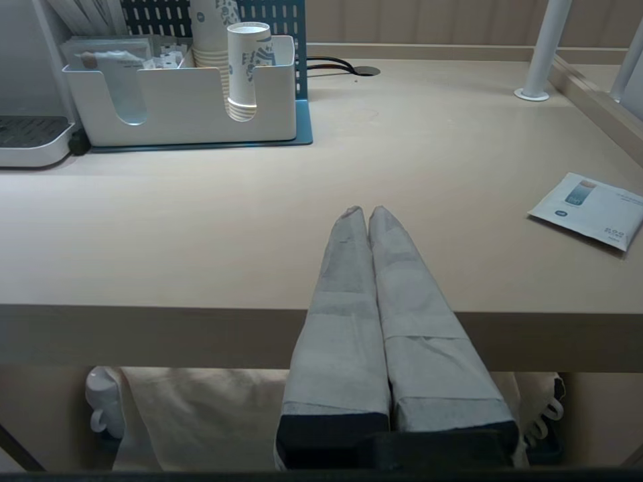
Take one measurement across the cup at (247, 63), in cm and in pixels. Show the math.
True size ≈ 5.8 cm
Opposite edges: (229, 64), (275, 62)
Size in the image = √((275 − 229)² + (64 − 62)²) = 46 px
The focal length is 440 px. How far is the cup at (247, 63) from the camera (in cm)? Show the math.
Depth = focal length × true size ÷ size in the image = 440 × 5.8 ÷ 46 = 55.5 cm
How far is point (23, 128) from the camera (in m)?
0.578
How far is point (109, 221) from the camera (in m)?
0.467
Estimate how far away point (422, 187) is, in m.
0.525
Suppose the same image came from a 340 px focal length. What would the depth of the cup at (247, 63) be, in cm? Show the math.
Depth = focal length × true size ÷ size in the image = 340 × 5.8 ÷ 46 = 42.9 cm
